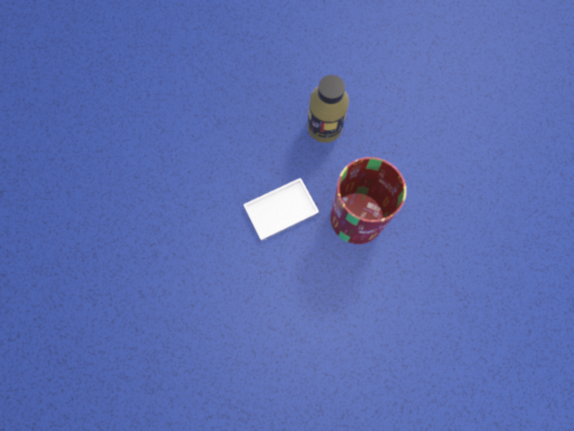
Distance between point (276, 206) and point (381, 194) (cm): 12.9
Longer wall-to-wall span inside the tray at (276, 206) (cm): 7.4
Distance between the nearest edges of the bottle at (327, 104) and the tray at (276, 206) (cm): 6.0
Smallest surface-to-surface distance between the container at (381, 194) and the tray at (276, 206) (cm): 1.6
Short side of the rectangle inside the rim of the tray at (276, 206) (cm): 4.5
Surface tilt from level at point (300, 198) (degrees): 0
